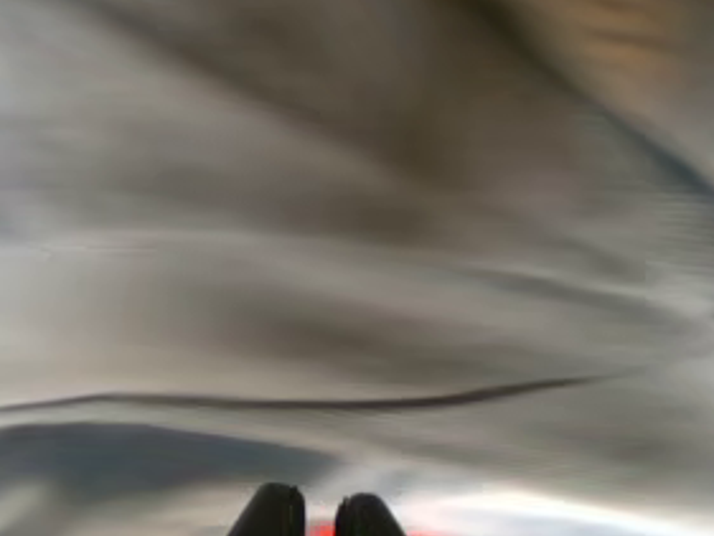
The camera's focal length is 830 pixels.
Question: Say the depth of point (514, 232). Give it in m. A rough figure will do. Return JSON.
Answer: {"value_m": 0.11}

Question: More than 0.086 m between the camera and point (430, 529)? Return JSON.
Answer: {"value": true}

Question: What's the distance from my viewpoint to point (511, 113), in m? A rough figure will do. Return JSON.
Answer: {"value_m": 0.10}

